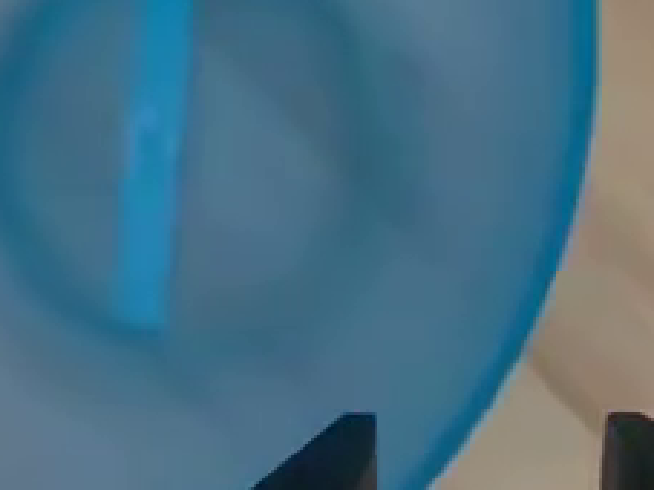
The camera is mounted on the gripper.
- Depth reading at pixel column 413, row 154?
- Roughly 18.9 cm
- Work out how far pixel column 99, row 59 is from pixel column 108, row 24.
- Roughly 0.8 cm
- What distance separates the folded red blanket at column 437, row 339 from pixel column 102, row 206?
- Folded red blanket not found
